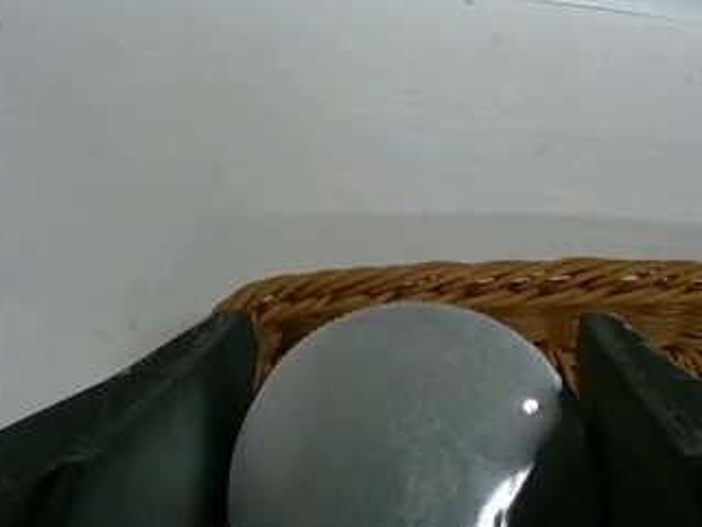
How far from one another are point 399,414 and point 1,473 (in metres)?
0.060

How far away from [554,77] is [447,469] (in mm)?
316

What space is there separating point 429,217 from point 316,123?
6.6cm

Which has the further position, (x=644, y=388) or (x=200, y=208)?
(x=200, y=208)

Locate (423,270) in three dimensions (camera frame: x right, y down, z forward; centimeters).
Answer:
(2.6, 0.2, 30.5)

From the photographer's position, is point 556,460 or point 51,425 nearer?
point 51,425

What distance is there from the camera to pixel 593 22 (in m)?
0.416

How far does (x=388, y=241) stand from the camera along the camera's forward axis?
14.58 inches

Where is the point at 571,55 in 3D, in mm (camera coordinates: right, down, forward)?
(109, -102, 409)

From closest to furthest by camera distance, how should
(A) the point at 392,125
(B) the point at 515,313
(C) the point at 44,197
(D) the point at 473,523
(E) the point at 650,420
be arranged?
(E) the point at 650,420 < (D) the point at 473,523 < (B) the point at 515,313 < (C) the point at 44,197 < (A) the point at 392,125

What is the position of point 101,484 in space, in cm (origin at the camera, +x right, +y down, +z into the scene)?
(-2.5, 2.2, 9.0)

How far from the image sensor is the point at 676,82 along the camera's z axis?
1.352ft

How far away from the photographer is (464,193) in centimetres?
38.1

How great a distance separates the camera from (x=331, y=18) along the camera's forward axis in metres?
0.398

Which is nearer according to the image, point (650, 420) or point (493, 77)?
point (650, 420)

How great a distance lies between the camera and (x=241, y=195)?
369 millimetres

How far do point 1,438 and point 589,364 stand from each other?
8.4cm

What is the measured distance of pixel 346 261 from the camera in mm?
365

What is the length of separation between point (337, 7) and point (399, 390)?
1.002 ft

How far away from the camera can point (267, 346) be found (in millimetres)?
310

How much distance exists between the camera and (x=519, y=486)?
0.402 ft

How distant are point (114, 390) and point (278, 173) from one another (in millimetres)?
270

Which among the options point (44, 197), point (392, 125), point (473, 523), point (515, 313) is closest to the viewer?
point (473, 523)
